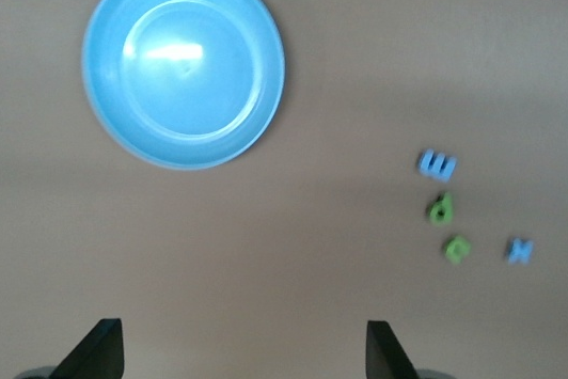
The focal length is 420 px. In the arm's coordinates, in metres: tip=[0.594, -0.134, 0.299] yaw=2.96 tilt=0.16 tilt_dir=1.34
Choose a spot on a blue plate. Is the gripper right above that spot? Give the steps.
Blue plate: pixel (183, 62)
Going straight down, the gripper lands at: (263, 174)
Gap right in the picture ~ -0.079 m
Gap up in the picture ~ 0.122 m
Picture right, in the arm's axes = (cos(yaw), sin(yaw)) = (cos(2.96), sin(2.96)) = (-0.984, 0.181)
Picture up, in the arm's axes = (-sin(yaw), cos(yaw)) = (-0.181, -0.984)
Move = gap right * picture right + gap up * picture up = -0.079 * (-0.984, 0.181) + 0.122 * (-0.181, -0.984) = (0.056, -0.134) m
Target = tip + move = (0.594, -0.134) + (0.056, -0.134) = (0.650, -0.268) m
Length of the move = sqrt(0.056**2 + (-0.134)**2) = 0.145 m
Lined up (within 0.02 m)? 0.145 >= 0.02, so no
